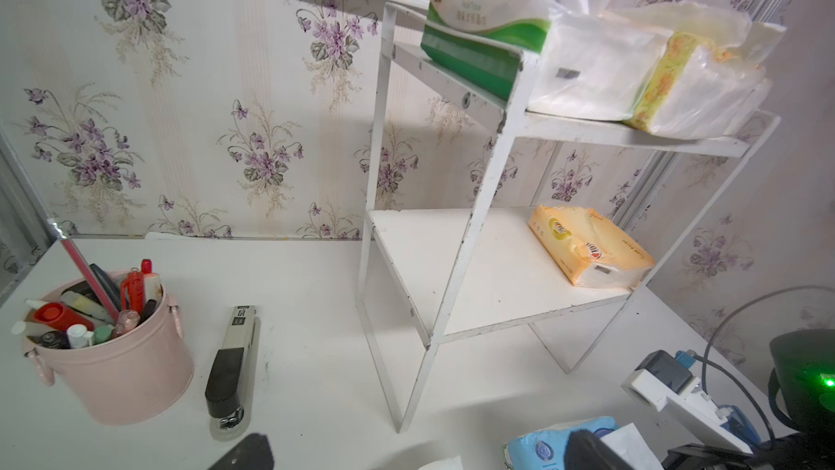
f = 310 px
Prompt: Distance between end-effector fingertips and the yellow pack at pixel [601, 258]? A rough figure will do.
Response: about 34 centimeters

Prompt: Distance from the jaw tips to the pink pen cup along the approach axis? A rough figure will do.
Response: about 15 centimeters

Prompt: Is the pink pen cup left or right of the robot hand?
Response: left

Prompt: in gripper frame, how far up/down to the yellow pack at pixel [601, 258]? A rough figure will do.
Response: 6 centimeters down

